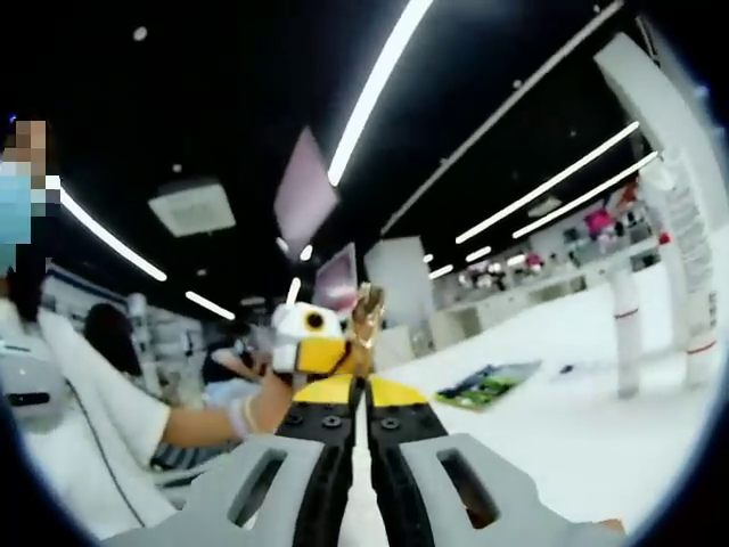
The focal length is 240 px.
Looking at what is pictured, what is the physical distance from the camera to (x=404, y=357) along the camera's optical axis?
2.013 m

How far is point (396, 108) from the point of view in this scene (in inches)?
82.81

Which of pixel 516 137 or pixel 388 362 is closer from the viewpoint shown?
pixel 388 362

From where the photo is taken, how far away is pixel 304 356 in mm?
176

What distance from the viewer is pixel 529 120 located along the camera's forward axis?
2090mm

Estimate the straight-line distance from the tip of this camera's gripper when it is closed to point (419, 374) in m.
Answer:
0.426

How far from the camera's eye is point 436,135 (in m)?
2.536

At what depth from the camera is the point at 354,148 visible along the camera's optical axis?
2.198 m

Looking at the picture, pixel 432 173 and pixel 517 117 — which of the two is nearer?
pixel 517 117

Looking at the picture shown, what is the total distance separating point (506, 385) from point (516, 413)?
0.085 m

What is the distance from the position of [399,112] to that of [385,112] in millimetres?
150

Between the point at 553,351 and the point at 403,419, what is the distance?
407mm

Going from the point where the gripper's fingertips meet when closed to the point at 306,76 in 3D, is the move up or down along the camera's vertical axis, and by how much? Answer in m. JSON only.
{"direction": "up", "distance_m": 1.661}

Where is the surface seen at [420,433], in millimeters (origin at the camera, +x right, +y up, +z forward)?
(19, -52, 64)

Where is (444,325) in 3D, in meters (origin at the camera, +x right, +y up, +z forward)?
(1.200, -0.773, 3.340)

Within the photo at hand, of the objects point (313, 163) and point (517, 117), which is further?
point (517, 117)

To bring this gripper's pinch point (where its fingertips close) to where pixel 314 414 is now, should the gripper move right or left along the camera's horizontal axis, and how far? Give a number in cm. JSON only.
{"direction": "left", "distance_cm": 2.8}

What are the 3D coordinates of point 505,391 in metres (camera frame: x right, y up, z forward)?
(0.192, -0.160, 0.256)

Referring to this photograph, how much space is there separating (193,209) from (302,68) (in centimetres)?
192.7

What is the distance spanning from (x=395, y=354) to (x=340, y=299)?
1316 mm

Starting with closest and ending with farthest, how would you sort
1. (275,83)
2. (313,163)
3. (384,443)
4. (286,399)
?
(384,443)
(286,399)
(313,163)
(275,83)

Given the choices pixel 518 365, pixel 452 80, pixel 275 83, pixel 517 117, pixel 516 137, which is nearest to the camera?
pixel 518 365

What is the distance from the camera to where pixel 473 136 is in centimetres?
235.4

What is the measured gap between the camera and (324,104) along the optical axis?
1808 mm

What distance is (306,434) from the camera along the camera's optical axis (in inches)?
2.44

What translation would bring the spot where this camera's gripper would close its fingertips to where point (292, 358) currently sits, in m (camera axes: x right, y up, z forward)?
(-0.076, -0.024, 0.080)

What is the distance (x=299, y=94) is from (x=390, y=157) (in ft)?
5.035
